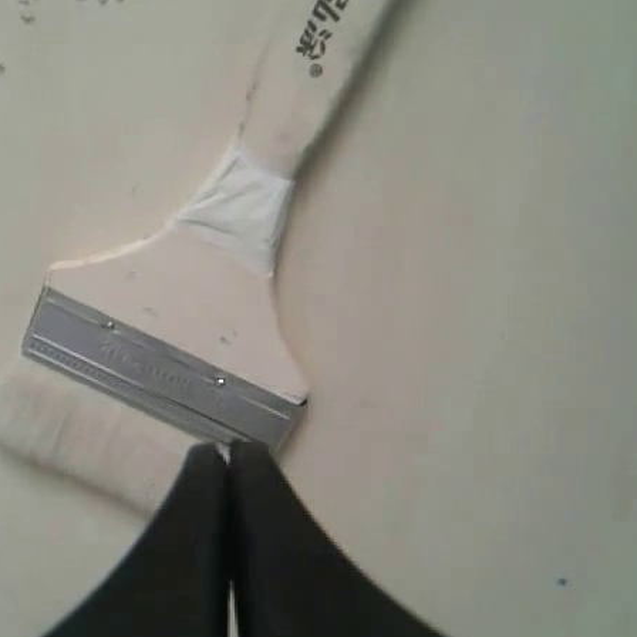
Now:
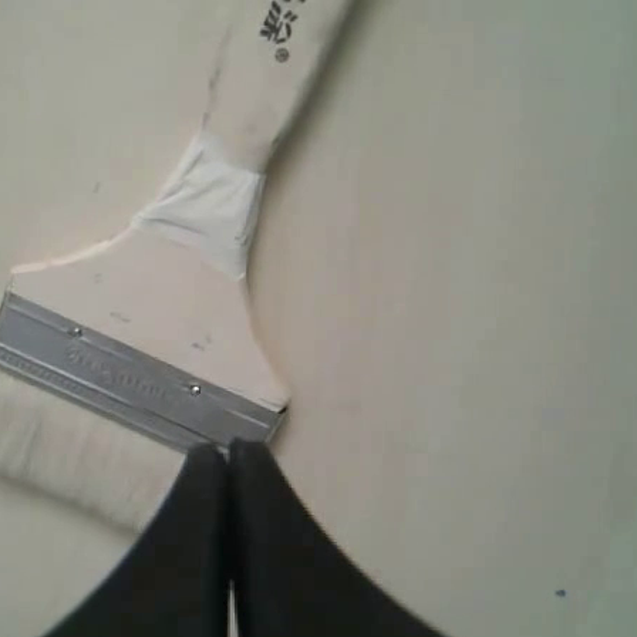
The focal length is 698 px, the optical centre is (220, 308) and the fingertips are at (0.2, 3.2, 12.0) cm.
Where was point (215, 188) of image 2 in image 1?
[248, 193]
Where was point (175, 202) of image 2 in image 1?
[209, 205]
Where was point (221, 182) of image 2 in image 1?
[253, 187]
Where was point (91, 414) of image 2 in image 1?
[120, 404]
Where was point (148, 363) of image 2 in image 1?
[177, 356]
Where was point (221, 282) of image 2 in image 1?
[249, 280]
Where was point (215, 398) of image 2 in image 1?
[239, 391]
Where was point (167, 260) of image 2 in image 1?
[198, 260]
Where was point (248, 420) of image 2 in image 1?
[270, 411]
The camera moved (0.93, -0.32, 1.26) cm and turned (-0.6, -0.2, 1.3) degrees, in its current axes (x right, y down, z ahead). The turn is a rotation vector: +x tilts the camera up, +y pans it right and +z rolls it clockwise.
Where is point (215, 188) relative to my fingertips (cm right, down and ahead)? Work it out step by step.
In image 1: (248, 193)
Lens distortion: small
With the camera's turn undone = (248, 193) rotated by (0.6, 0.2, -1.3) degrees = (248, 185)
Shift in x = 248 − 215 = 33 px
Pixels from centre = 248 − 220 = 28 px
Depth = (focal length × move right − pixels from centre × move ahead) ÷ shift = (698 × 0.93 − 28 × 1.26) ÷ 33 = (649.14 − 35.28) ÷ 33 = 613.86 ÷ 33 = 18.6 cm
Right of the camera = (x − centre x) × depth ÷ focal length = (215 − 220) × 18.6 ÷ 698 = -0.1 cm
Down from the camera = (y − centre y) × depth ÷ focal length = (188 − 308) × 18.6 ÷ 698 = -3.2 cm
Offset = (right, down, depth) − fingertips = (-0.1, -3.2, 18.6) − (0.2, 3.2, 12.0) = (-0.3, -6.4, 6.6) cm
Would the fingertips close on that exact spot? no
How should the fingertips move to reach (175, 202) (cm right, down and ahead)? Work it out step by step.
In image 1: (209, 205)
Lens distortion: small
With the camera's turn undone = (209, 205) rotated by (0.6, 0.2, -1.3) degrees = (209, 198)
Shift in x = 209 − 175 = 34 px
Pixels from centre = 209 − 220 = -11 px
Depth = (focal length × move right − pixels from centre × move ahead) ÷ shift = (698 × 0.93 − (-11) × 1.26) ÷ 34 = (649.14 − (-13.86)) ÷ 34 = 663 ÷ 34 = 19.5 cm
Right of the camera = (x − centre x) × depth ÷ focal length = (175 − 220) × 19.5 ÷ 698 = -1.3 cm
Down from the camera = (y − centre y) × depth ÷ focal length = (202 − 308) × 19.5 ÷ 698 = -3.0 cm
Offset = (right, down, depth) − fingertips = (-1.3, -3.0, 19.5) − (0.2, 3.2, 12.0) = (-1.5, -6.2, 7.5) cm
Would the fingertips close on that exact spot? no
